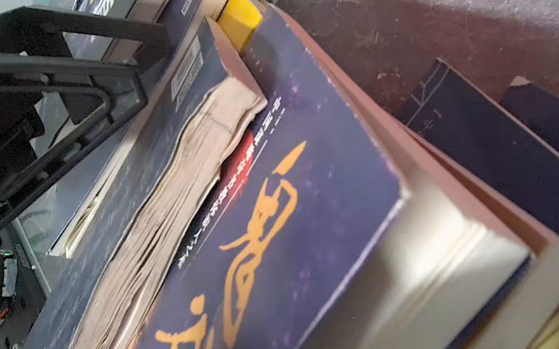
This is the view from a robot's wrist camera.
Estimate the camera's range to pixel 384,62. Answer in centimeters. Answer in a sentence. Its depth is about 19.7 cm.
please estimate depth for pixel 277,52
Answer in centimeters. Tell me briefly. 14.9 cm or so.
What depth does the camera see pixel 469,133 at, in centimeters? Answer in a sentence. The depth is 13.3 cm.
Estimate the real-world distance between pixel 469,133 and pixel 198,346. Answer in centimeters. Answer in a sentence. The distance is about 10.0 cm.
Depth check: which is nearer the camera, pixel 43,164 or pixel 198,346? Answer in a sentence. The nearer one is pixel 198,346.
